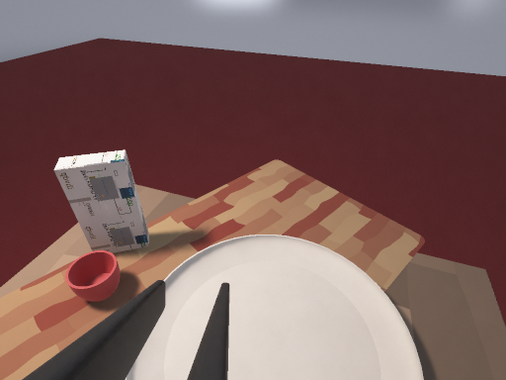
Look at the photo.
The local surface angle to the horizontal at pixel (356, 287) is 22 degrees.
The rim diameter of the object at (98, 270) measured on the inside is 4.3 centimeters.
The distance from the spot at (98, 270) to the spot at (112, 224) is 5.3 centimeters.
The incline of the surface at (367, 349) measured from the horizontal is 0 degrees.
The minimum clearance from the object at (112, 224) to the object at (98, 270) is 2.5 centimeters.
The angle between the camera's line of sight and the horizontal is 37 degrees.
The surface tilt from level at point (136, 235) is 90 degrees.
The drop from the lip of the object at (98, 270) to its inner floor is 2.9 centimeters.
